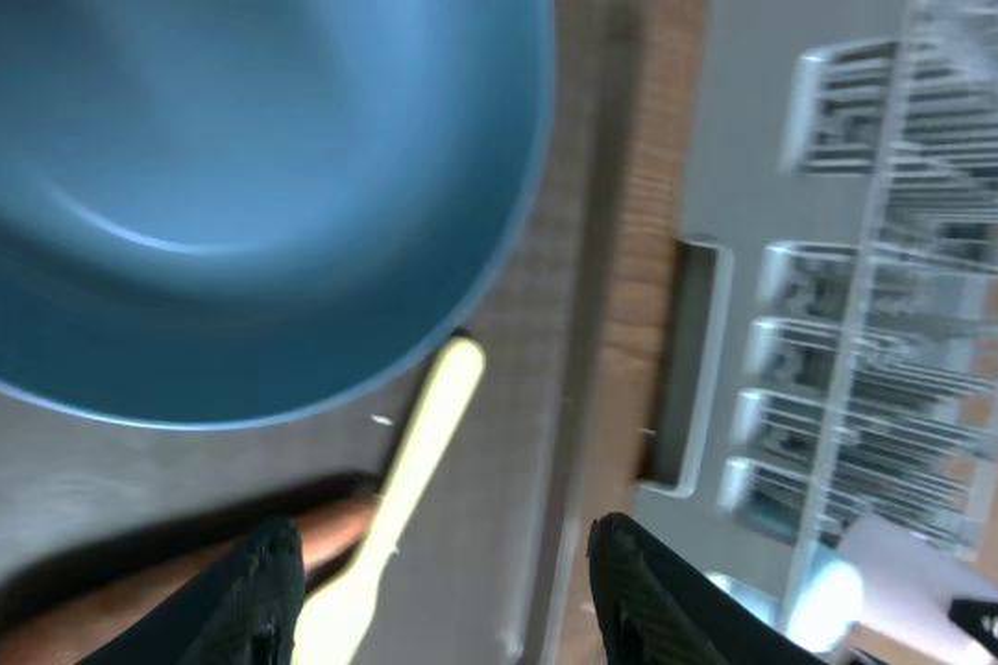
By how much, and which way, is the blue plate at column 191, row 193 off to the side of the gripper? Answer in a sentence.
The off-center distance of the blue plate from the gripper centerline is 3.0 inches left.
how far ahead along the gripper direction is the blue plate
Answer in a sentence.
Ignoring sideways offset, the blue plate is ahead of the fingertips along the gripper's axis by 4.6 inches.
Which one, up or down in the camera frame, makes the tool point straight at the blue plate? Answer in a sentence.
Per the wrist feed, pointing the jaws at the blue plate needs a move up.
